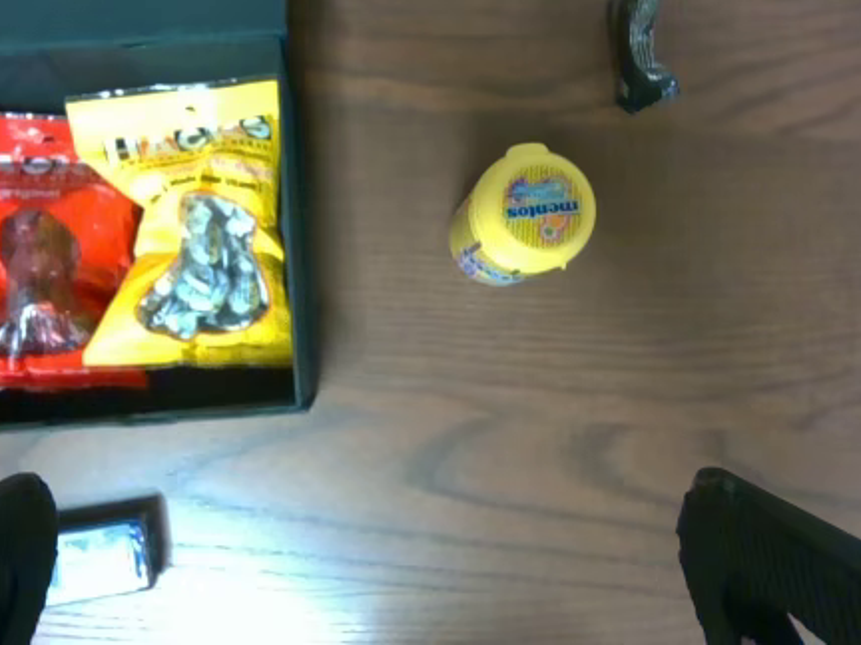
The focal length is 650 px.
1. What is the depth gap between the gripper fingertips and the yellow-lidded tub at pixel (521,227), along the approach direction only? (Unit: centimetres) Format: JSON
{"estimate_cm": 20.3}
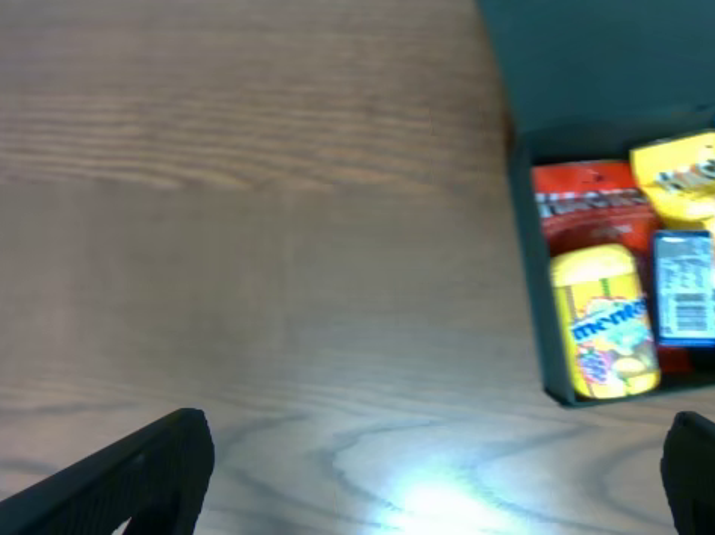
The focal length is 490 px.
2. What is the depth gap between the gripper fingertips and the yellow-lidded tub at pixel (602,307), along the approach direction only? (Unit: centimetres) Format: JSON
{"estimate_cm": 18.6}
